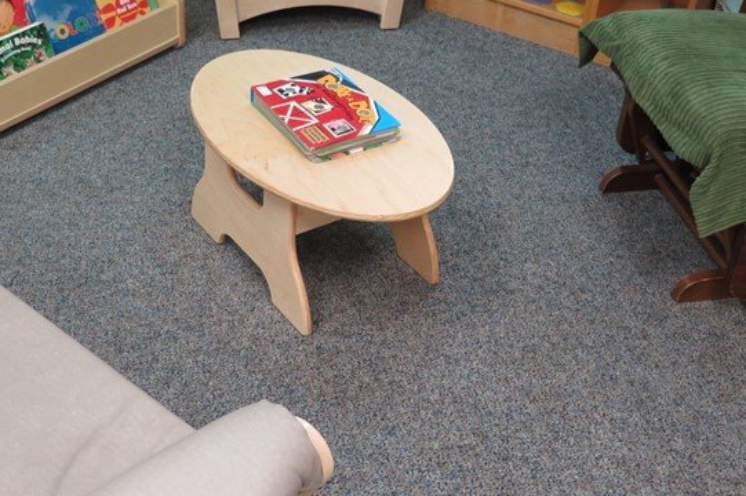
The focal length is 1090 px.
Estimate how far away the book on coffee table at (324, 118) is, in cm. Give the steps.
Opposite edges: (250, 91), (399, 134)
Real size: about 35.1 cm
Apparent size = sqrt((399 - 250)^2 + (134 - 91)^2) = 155 px
Distance from the camera = focal length * real size / apparent size = 1090 * 35.1 / 155 = 246.8 cm
